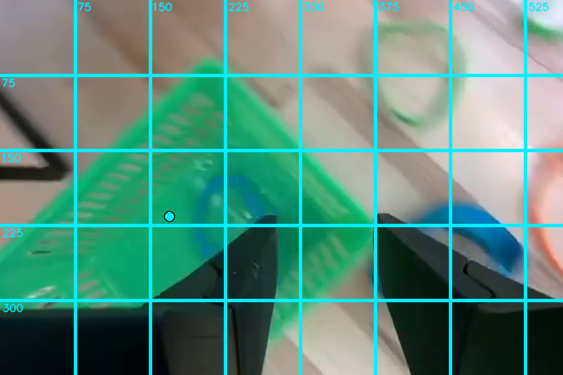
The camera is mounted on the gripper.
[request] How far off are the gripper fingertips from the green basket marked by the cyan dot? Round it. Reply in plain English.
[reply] Close to 14 centimetres.
